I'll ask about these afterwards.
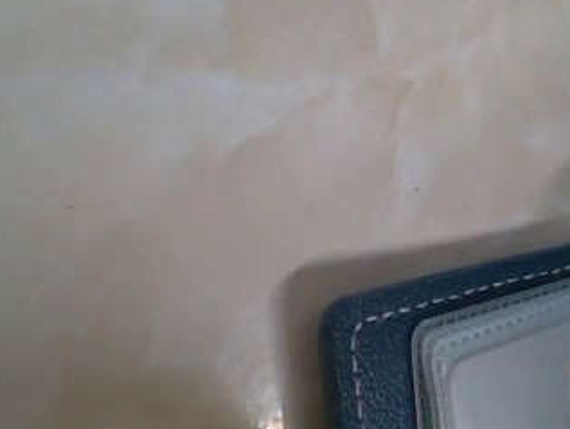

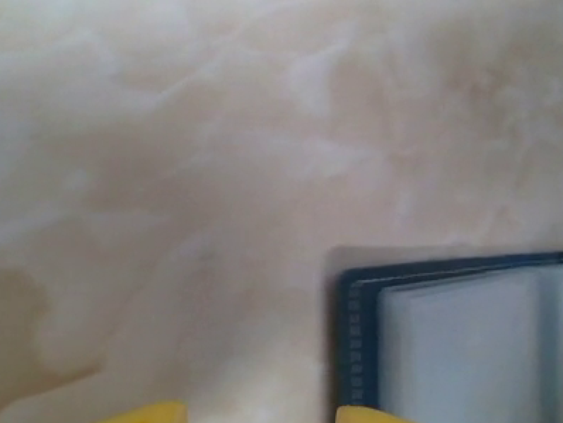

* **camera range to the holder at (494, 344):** 0.158 meters.
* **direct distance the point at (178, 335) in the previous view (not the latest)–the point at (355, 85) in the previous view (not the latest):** 0.040 meters.
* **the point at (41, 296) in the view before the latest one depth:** 0.078 meters.
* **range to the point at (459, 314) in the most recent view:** 0.150 meters.
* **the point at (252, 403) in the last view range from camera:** 0.121 meters.
